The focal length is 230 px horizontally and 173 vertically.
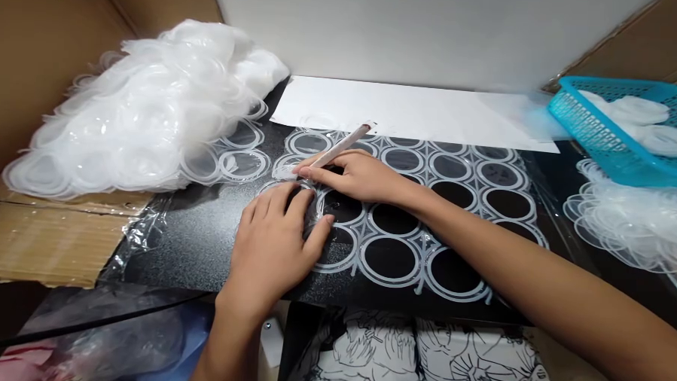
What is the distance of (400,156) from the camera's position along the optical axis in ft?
1.194

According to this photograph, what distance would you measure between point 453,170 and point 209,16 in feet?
1.632

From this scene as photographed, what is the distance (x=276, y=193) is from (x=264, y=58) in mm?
348

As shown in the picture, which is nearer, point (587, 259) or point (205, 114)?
point (205, 114)

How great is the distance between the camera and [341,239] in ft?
0.953

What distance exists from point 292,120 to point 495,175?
0.333 m

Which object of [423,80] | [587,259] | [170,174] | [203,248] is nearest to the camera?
[170,174]

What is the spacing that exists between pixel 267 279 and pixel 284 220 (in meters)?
0.072

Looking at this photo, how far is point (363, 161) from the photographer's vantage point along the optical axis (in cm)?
26.7

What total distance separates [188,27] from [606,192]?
0.675 metres

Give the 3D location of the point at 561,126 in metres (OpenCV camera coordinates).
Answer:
(0.389, -0.152, 0.434)

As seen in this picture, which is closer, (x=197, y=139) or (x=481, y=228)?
(x=481, y=228)

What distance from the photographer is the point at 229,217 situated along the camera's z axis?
0.287 m

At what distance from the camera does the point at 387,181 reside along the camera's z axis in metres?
0.262

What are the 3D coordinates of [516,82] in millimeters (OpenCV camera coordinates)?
(344, -279, 461)

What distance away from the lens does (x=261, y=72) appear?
0.367m

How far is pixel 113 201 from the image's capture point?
0.267 metres

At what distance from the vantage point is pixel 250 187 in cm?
31.0

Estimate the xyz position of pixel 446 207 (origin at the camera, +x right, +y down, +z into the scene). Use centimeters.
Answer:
(11.1, 2.2, 25.7)

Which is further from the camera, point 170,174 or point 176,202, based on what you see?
point 176,202

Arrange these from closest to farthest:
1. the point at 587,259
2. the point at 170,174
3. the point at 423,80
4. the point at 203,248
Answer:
the point at 170,174 → the point at 203,248 → the point at 587,259 → the point at 423,80

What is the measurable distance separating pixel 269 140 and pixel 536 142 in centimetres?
44.5

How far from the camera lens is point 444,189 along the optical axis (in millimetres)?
345
